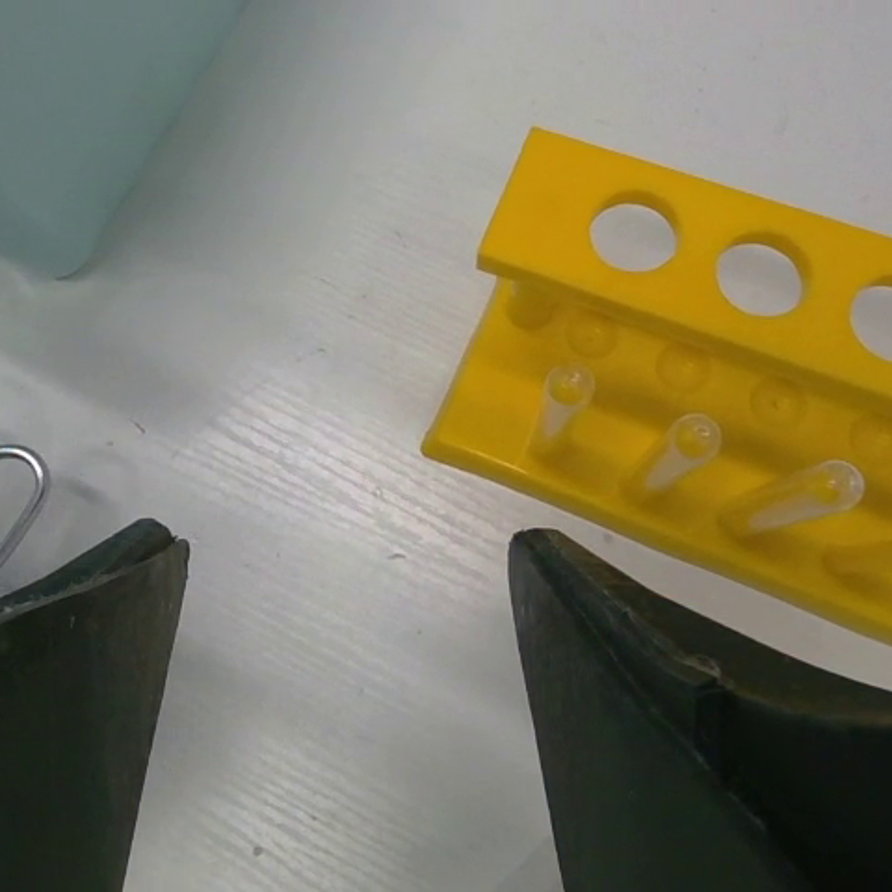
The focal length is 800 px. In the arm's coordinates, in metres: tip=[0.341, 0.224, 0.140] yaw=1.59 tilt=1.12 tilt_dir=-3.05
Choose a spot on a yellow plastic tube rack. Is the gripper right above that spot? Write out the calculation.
Yellow plastic tube rack: at (846, 474)
Going straight down, the gripper lands at: (399, 585)
Error right in the picture ≈ 0.109 m
Error up in the picture ≈ 0.019 m
Picture right, in the arm's axes = (cos(yaw), sin(yaw)) = (cos(1.59), sin(1.59)) = (-0.019, 1.000)
Picture up, in the arm's axes = (-sin(yaw), cos(yaw)) = (-1.000, -0.019)
Move = error right * picture right + error up * picture up = 0.109 * (-0.019, 1.000) + 0.019 * (-1.000, -0.019) = (-0.021, 0.109) m
Target = tip + move = (0.341, 0.224) + (-0.021, 0.109) = (0.320, 0.333) m
Distance to move = sqrt((-0.021)^2 + 0.109^2) = 0.111 m
Lined up (within 0.02 m)? 0.111 >= 0.02, so no
